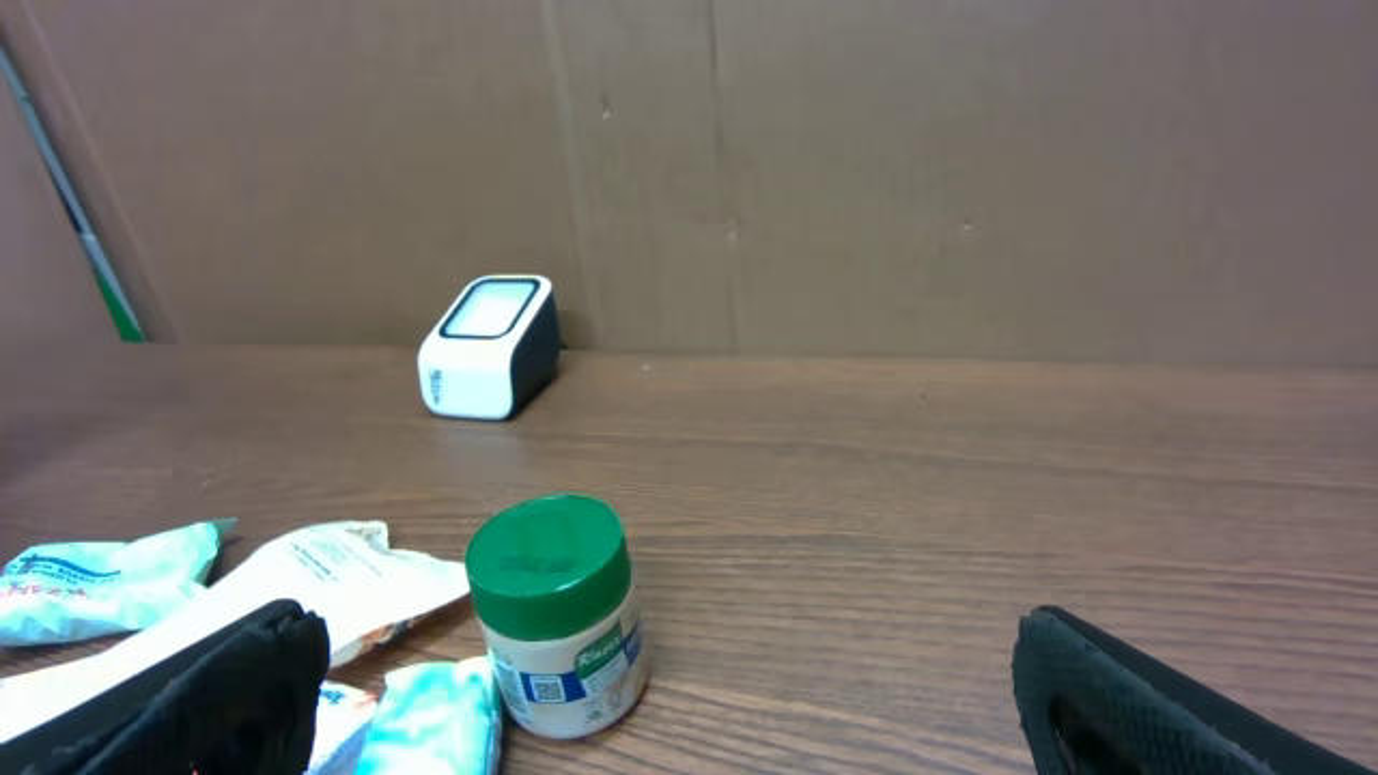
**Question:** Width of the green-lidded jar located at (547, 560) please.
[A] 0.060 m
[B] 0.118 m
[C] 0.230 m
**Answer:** A

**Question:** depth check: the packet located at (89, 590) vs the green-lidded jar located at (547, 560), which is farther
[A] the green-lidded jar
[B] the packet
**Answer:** B

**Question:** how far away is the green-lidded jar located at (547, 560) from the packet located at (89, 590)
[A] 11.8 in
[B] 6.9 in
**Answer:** A

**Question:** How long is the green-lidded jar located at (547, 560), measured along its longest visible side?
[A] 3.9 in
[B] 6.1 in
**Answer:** A

